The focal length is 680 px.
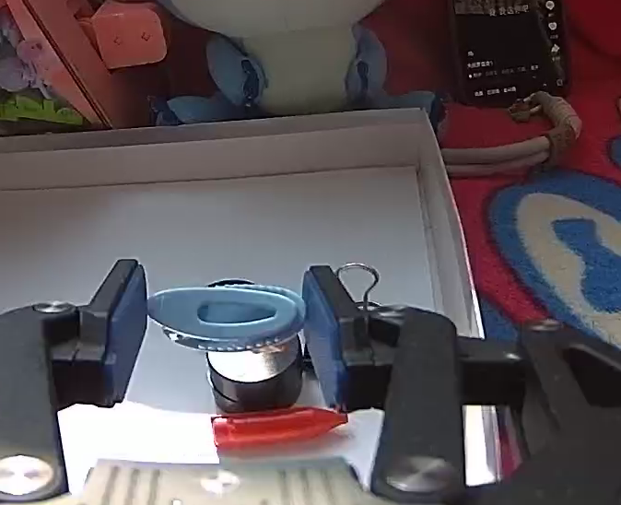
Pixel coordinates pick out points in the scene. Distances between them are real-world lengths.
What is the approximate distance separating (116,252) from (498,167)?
19.6 cm

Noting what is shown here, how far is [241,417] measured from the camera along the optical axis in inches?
9.15

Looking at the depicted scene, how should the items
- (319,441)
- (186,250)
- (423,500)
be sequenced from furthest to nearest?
(186,250) > (319,441) > (423,500)

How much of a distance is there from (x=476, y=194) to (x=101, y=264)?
0.606 ft

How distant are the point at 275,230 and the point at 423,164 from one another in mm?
80

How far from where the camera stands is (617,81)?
0.41m

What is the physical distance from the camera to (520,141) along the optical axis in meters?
0.37

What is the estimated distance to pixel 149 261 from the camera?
1.037ft

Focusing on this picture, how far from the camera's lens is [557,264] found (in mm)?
286

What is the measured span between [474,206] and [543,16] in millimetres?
160

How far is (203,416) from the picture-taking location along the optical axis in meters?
0.24

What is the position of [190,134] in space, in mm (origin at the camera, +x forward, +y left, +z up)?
(351, 62, 61)

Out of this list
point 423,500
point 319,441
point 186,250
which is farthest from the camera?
point 186,250

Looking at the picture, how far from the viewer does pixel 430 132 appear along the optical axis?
12.67 inches

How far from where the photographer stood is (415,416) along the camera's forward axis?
7.5cm

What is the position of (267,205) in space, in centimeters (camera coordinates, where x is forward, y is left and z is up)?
(34.3, 2.1, 2.4)

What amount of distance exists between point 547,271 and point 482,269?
29mm

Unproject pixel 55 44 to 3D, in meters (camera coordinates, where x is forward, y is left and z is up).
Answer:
(0.325, 0.131, 0.105)

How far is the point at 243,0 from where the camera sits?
0.32 metres

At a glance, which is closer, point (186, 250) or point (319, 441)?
point (319, 441)

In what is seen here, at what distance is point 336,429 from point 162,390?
2.68 inches

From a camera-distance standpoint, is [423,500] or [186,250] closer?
[423,500]
